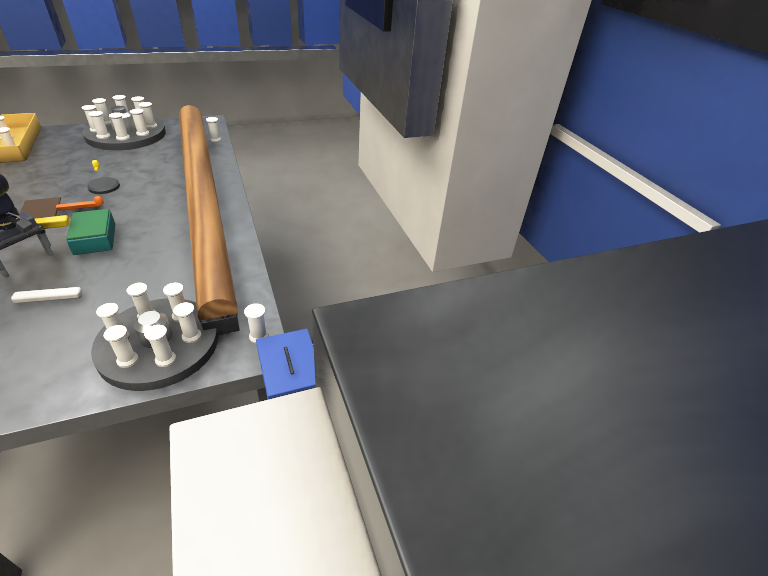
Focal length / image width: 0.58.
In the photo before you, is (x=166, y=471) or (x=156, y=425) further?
(x=156, y=425)

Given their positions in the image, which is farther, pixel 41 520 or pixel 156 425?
pixel 156 425

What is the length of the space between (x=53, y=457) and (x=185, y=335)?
1.004 metres

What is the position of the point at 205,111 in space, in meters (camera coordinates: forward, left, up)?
(3.653, 1.433, 1.417)

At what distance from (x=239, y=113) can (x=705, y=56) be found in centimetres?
355.1

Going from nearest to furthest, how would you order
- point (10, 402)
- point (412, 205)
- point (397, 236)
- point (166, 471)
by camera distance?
point (10, 402), point (412, 205), point (166, 471), point (397, 236)

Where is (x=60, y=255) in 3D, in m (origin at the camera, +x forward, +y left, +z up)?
(1.266, 0.900, 0.090)

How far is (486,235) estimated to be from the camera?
4.267ft

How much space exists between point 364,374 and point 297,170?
3.217 meters

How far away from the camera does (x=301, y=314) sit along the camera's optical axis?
2.170 m

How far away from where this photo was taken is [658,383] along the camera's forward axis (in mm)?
245

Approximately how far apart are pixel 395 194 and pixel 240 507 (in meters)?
1.325

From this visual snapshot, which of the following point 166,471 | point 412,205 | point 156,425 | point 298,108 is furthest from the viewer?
point 298,108

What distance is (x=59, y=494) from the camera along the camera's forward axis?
1475mm

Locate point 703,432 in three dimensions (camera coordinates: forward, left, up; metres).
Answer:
(0.223, -0.157, -0.071)

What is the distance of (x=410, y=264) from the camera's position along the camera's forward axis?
2521 millimetres

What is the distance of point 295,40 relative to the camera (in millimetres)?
3554

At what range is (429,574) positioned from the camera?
0.168 m

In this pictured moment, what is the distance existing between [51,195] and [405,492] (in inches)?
68.82

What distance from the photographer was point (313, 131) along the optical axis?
380.8cm

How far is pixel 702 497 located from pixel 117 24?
354.8cm

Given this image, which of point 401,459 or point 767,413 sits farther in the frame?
point 767,413

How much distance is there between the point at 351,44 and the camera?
4.335ft
